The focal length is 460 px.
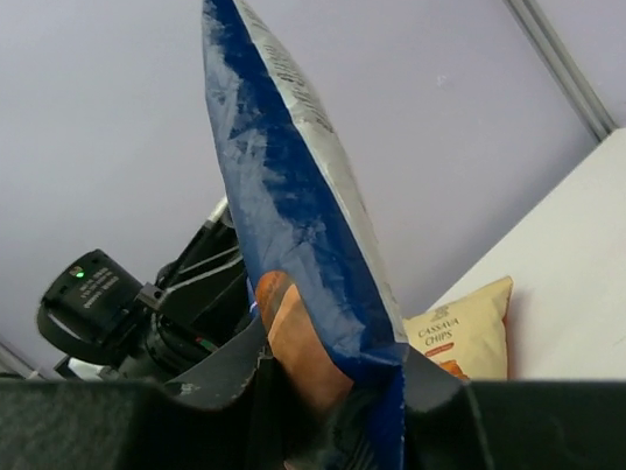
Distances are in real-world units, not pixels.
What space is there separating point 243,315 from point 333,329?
0.171m

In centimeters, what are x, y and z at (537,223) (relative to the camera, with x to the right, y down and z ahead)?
(37.9, -2.0, 75.8)

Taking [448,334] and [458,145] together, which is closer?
[448,334]

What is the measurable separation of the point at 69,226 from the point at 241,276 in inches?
23.70

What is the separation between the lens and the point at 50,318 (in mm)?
311

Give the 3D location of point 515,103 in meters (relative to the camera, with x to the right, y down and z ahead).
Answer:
(0.369, -0.239, 0.822)

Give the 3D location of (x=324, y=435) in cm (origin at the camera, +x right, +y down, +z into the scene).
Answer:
(0.2, 4.0, 9.0)

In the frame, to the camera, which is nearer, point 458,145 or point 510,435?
point 510,435

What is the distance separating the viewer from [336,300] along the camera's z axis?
8.2 cm

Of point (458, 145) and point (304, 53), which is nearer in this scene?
point (304, 53)

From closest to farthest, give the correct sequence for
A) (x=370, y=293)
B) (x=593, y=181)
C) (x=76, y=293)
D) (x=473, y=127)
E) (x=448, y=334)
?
(x=370, y=293)
(x=76, y=293)
(x=448, y=334)
(x=593, y=181)
(x=473, y=127)

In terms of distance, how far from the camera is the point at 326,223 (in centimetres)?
9.0

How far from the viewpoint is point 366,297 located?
82 mm

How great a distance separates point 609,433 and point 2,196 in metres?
0.834

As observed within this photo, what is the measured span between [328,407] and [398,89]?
76.1 centimetres

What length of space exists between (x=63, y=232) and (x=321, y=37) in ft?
1.690

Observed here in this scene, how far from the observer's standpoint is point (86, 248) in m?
0.734

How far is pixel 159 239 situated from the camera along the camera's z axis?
0.747 metres

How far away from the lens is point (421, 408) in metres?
0.040

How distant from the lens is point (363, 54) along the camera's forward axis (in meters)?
0.760

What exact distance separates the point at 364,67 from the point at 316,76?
0.273ft

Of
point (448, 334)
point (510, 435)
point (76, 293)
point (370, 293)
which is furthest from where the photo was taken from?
point (448, 334)

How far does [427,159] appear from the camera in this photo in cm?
80.5
